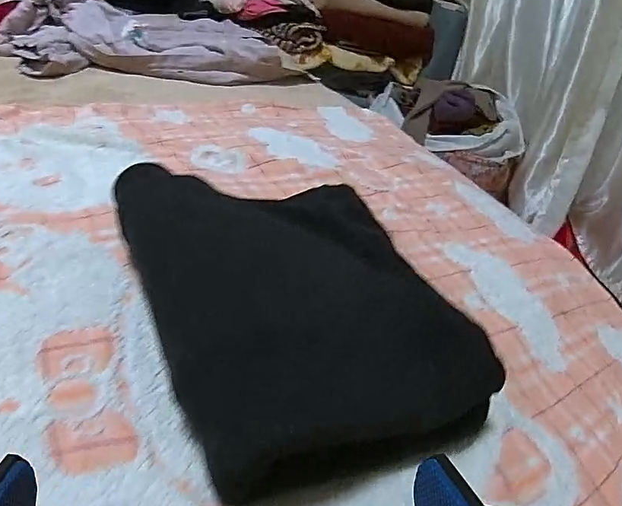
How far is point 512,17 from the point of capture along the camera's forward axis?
161.6 cm

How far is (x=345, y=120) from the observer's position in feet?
2.53

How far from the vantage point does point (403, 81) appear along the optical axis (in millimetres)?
1827

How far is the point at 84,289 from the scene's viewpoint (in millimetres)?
297

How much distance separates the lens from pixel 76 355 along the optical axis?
248 millimetres

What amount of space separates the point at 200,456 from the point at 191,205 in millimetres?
162

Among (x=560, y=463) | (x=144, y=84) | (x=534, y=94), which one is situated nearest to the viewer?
(x=560, y=463)

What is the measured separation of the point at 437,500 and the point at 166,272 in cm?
20.3

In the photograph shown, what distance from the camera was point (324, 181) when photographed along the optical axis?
0.53m

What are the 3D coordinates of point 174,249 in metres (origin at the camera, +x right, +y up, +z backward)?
(-0.080, 0.003, -0.269)

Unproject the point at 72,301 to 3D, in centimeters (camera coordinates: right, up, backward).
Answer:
(-15.9, -2.9, -28.3)

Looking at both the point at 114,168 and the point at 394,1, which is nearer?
the point at 114,168

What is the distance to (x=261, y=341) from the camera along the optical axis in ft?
0.72

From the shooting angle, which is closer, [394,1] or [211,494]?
[211,494]

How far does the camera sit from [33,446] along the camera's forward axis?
0.621 ft

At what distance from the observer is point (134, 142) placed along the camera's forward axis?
1.683 feet

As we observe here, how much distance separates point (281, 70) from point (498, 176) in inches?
38.31

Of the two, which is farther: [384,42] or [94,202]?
[384,42]

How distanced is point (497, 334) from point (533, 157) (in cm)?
136.6

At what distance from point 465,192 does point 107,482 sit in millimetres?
584

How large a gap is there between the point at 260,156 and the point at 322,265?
0.993ft

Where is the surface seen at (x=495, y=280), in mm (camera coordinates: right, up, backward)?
(187, -21, -448)

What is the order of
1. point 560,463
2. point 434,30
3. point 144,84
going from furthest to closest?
point 434,30
point 144,84
point 560,463
